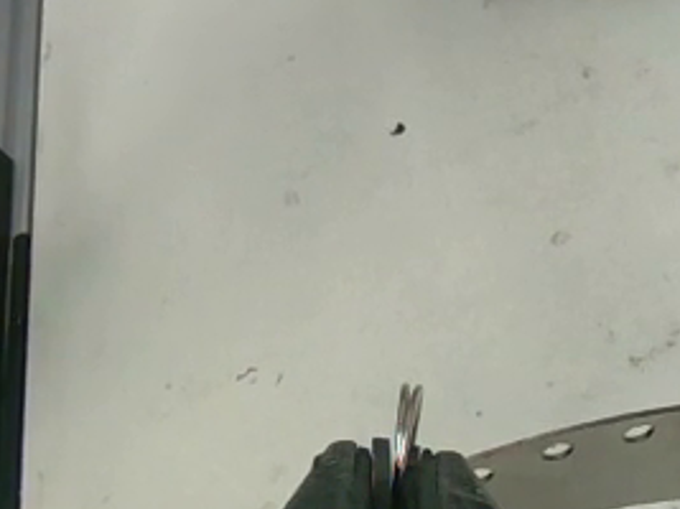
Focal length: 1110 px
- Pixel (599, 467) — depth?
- 33.5 cm.
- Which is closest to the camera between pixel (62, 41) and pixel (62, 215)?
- Pixel (62, 215).
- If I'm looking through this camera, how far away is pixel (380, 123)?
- 47.1 cm.
